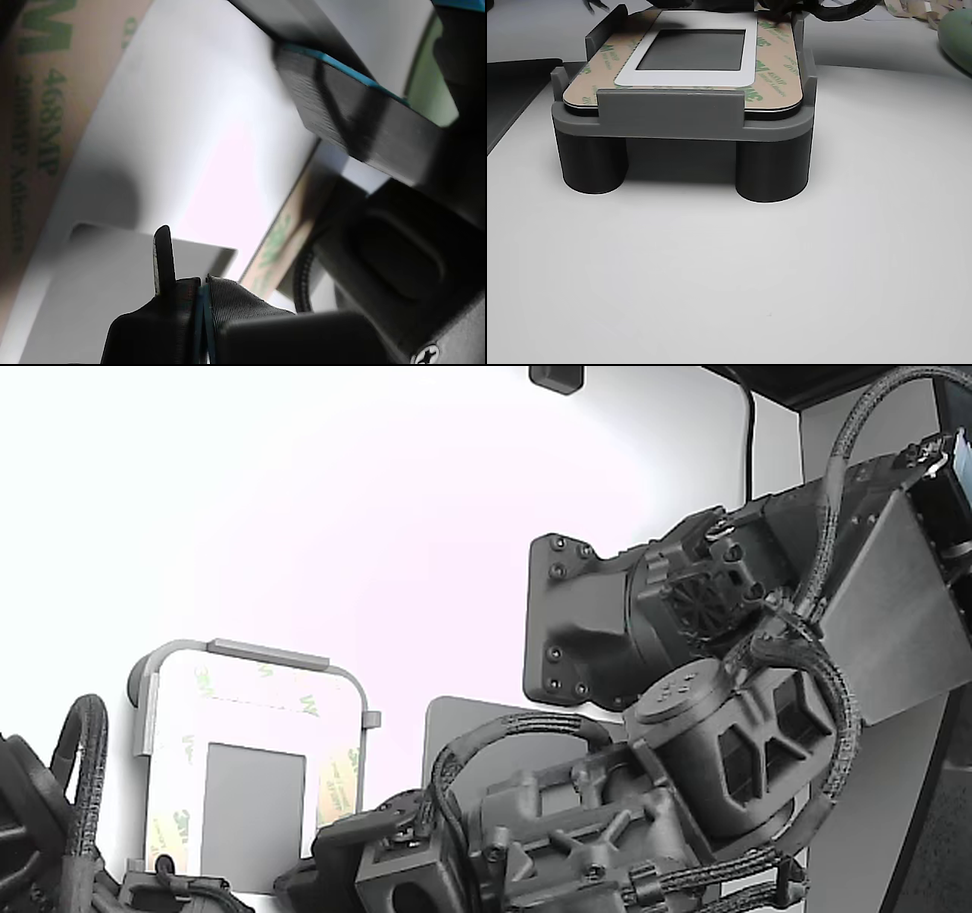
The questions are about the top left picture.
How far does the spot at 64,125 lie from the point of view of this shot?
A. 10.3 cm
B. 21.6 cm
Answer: A
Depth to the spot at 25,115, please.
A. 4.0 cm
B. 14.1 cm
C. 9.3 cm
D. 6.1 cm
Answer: C
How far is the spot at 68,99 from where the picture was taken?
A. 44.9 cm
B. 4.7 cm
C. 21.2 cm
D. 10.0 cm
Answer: D
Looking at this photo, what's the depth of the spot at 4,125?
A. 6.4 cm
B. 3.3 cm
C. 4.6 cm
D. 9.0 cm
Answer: D
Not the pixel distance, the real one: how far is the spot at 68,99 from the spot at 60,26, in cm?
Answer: 1.7 cm
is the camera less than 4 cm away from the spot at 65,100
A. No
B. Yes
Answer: A
